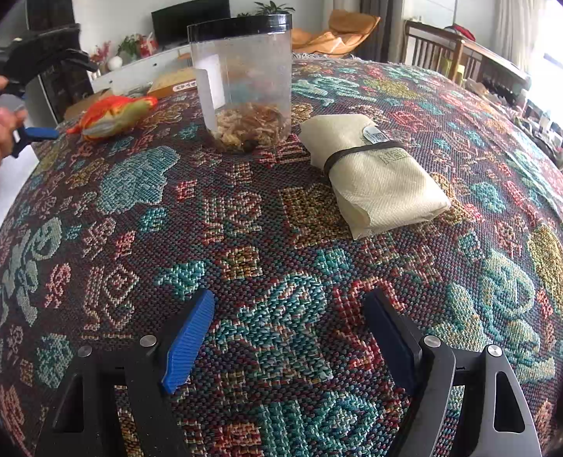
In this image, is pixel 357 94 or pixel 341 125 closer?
pixel 341 125

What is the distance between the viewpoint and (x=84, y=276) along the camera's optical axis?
133mm

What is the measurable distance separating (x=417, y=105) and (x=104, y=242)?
0.418m

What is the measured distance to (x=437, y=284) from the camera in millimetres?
118

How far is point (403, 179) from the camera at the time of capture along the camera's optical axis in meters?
0.137

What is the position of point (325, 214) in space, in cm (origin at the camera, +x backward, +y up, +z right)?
(-15.7, 1.0, 2.9)

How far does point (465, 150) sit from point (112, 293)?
1.213 feet

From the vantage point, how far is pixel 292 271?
0.435 ft

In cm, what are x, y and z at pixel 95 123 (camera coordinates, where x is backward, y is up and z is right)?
(-22.3, 13.8, -24.5)

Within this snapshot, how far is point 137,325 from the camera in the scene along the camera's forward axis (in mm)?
113

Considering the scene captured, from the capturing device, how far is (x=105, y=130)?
0.759ft

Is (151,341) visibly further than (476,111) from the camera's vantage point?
No

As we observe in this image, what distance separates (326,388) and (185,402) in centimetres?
6.9

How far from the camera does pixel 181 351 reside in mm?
74

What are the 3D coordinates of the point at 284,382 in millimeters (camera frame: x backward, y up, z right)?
(-96, -72, 1)

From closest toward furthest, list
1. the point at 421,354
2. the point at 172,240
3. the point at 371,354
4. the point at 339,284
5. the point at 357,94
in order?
the point at 421,354 → the point at 371,354 → the point at 339,284 → the point at 172,240 → the point at 357,94

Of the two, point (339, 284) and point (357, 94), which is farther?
point (357, 94)

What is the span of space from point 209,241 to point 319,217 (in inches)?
2.86

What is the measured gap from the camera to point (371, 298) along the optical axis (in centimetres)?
10.5

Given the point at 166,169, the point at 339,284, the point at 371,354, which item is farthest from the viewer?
the point at 166,169

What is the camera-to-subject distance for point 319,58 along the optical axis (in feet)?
1.508

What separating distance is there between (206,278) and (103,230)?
0.111 m

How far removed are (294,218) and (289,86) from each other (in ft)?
0.395
